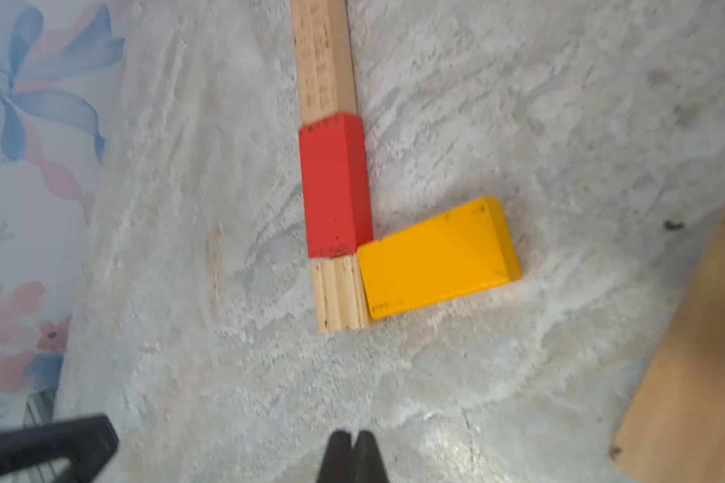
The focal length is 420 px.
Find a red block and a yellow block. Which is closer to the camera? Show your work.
Red block: pixel (331, 139), depth: about 19.4 cm
Yellow block: pixel (445, 259), depth: about 15.6 cm
Compare the depths: 15.6 < 19.4
Closer to the camera: yellow block
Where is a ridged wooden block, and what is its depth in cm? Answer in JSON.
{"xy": [340, 296], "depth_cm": 18.8}
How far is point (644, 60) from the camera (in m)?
0.133
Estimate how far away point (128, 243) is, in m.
0.349
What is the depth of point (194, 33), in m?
0.296
